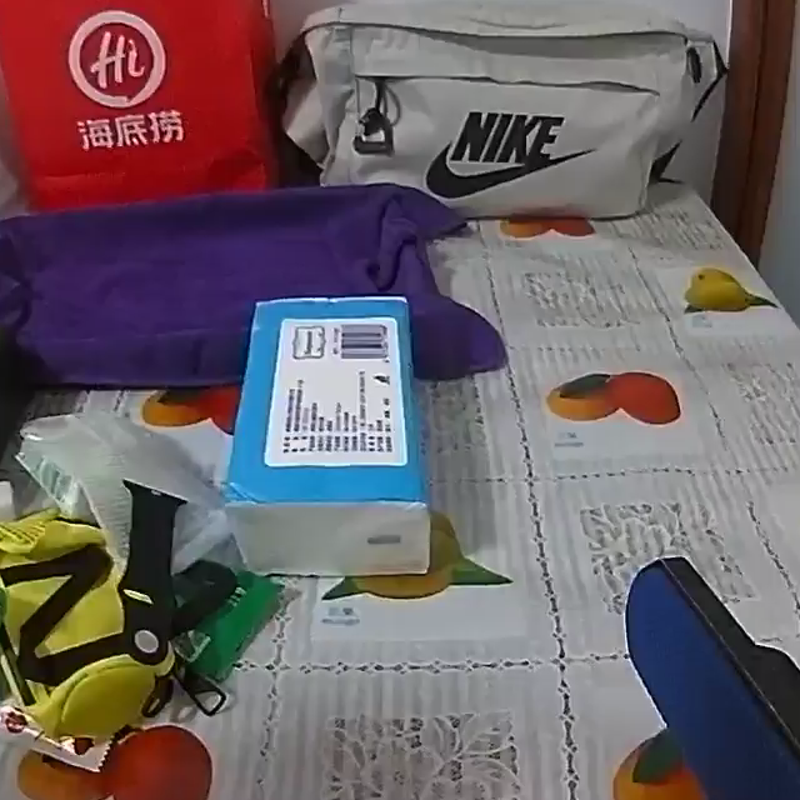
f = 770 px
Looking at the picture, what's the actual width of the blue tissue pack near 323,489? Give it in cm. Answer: 8.9
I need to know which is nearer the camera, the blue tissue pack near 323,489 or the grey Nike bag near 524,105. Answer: blue tissue pack
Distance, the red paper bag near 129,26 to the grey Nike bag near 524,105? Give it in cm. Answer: 33.3
